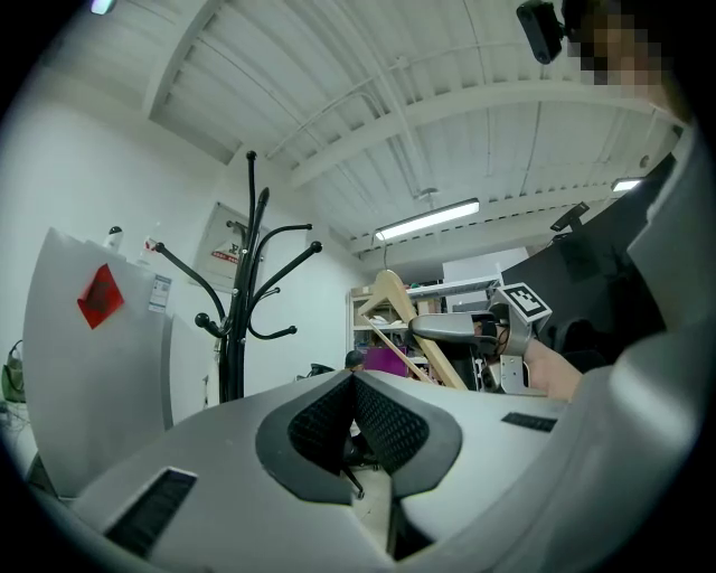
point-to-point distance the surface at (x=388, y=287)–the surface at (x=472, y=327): 14 cm
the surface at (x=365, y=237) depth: 289 cm
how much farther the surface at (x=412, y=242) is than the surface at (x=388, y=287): 266 cm
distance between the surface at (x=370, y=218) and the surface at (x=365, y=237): 49 cm
